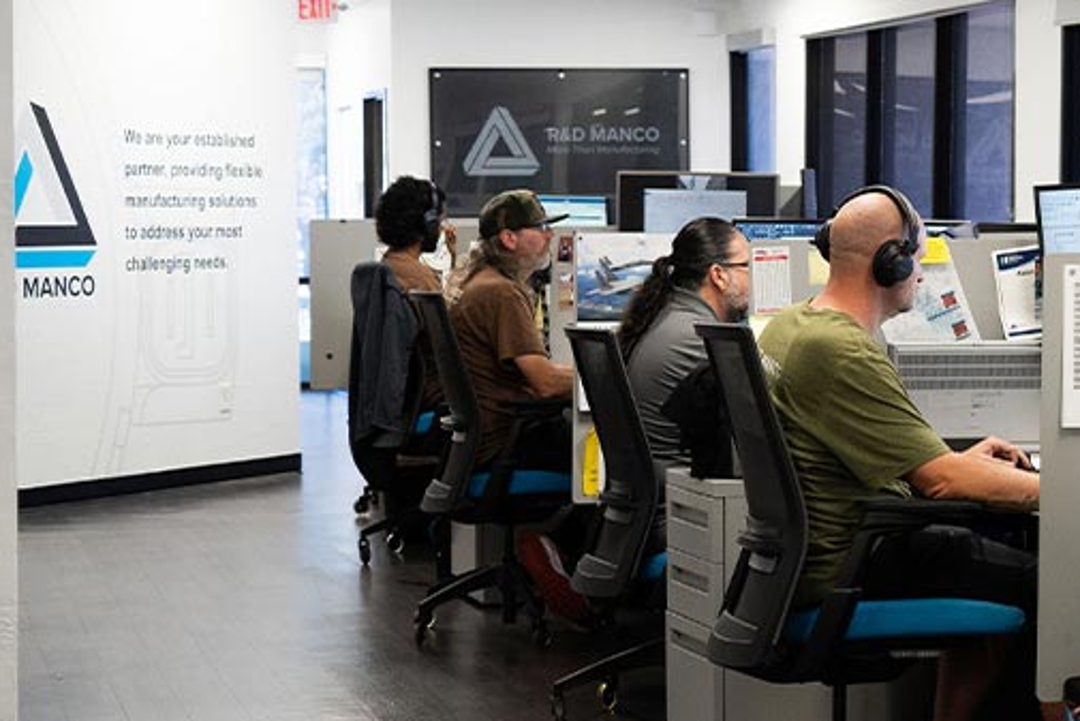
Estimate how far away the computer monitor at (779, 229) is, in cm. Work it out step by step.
Opposite edges: (734, 225), (819, 225)
Actual span ≈ 24.3 cm
Span in pixels = 819 - 734 = 85 px
Focal length ≈ 2350 px
Depth = focal length × actual span / span in pixels = 2350 × 24.3 / 85 = 671.8 cm
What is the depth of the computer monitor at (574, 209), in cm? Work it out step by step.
Opposite edges: (543, 209), (610, 210)
Actual span ≈ 29.1 cm
Span in pixels = √((610 - 543)² + (210 - 209)²) = 67 px
Depth = focal length × actual span / span in pixels = 2350 × 29.1 / 67 = 1020.7 cm
